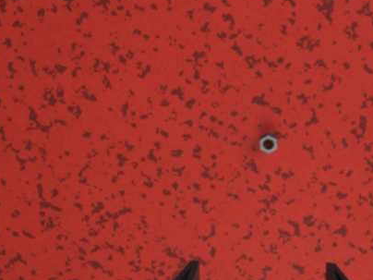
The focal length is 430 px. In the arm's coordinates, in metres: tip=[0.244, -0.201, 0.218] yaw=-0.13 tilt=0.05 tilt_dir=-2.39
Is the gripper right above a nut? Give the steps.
Nut: at (266, 148)
Where the gripper would land: (269, 143)
Error right in the image ≈ -0.002 m
Error up in the image ≈ -0.001 m
Image right, in the arm's axes = (cos(yaw), sin(yaw)) = (cos(-0.13), sin(-0.13)) = (0.992, -0.130)
Image up, in the arm's axes = (-sin(yaw), cos(yaw)) = (0.130, 0.992)
Move = error right × image right + error up × image up = -0.002 × (0.992, -0.130) + (-0.001) × (0.130, 0.992) = (-0.002, -0.001) m
New position = tip + move = (0.244, -0.201) + (-0.002, -0.001) = (0.242, -0.202) m
Length of the move = √((-0.002)² + (-0.001)²) = 0.002 m
Lined up (within 0.02 m)? 0.002 < 0.02, so yes
